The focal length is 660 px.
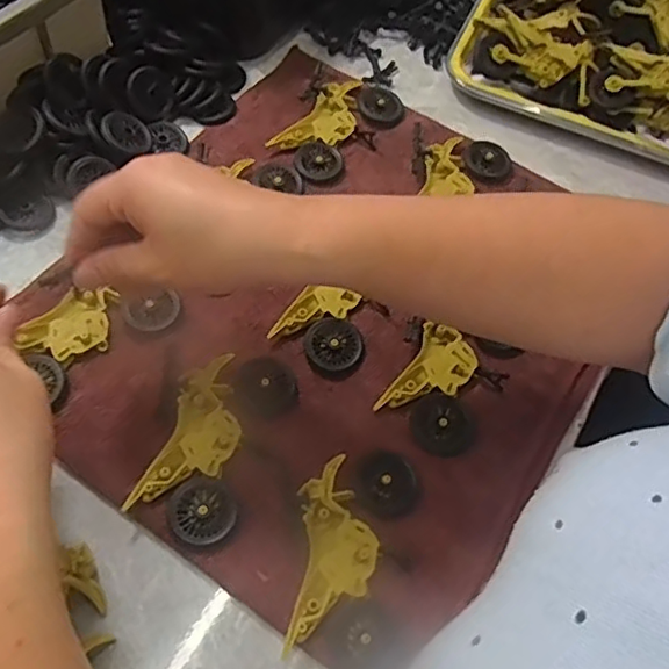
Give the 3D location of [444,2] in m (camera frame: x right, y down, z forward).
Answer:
(0.102, -0.308, 0.610)

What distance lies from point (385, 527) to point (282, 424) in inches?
3.35

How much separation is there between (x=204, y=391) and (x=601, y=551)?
236 millimetres

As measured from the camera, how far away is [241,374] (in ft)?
1.340

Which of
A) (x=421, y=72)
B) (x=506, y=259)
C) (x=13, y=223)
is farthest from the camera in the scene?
(x=421, y=72)

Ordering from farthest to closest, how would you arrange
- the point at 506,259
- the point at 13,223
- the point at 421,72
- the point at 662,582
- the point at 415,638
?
1. the point at 421,72
2. the point at 13,223
3. the point at 415,638
4. the point at 506,259
5. the point at 662,582

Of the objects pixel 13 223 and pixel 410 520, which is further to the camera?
pixel 13 223

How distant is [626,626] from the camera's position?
0.739ft

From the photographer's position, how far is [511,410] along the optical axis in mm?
420

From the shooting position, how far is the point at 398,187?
0.509 meters

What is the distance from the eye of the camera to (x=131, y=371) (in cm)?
40.8

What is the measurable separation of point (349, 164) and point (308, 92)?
74mm

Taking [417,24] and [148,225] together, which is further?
[417,24]

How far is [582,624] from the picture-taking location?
240 millimetres

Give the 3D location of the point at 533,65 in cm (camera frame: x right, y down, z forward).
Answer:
(16.8, -22.7, 55.3)

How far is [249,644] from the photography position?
343 millimetres

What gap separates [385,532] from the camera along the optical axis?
1.197 feet

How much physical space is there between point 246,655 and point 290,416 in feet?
0.432

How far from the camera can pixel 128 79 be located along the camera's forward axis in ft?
1.633

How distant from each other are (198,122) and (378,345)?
9.82 inches

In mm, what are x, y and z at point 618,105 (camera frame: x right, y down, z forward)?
(241, -194, 557)

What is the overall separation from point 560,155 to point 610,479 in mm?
349

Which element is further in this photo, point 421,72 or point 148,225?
point 421,72
